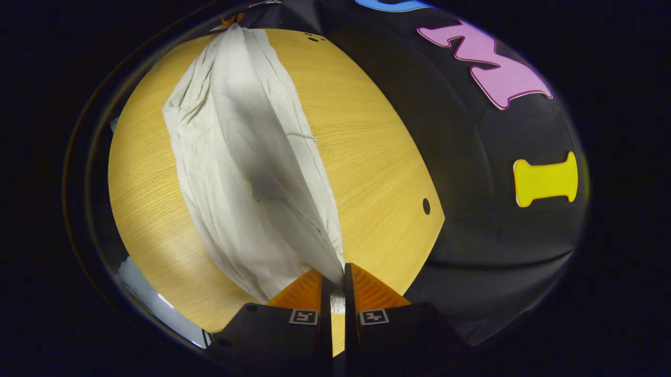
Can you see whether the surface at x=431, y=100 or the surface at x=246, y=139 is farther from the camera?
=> surface at x=431, y=100
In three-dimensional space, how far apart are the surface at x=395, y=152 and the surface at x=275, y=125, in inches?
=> 12.9
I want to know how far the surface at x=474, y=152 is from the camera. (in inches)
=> 14.9
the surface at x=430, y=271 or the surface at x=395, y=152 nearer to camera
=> surface at x=395, y=152
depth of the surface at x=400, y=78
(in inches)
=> 16.2
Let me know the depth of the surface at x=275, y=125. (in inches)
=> 8.3
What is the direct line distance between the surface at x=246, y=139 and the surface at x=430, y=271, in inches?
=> 28.7
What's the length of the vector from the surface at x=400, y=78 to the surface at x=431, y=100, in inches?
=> 5.4
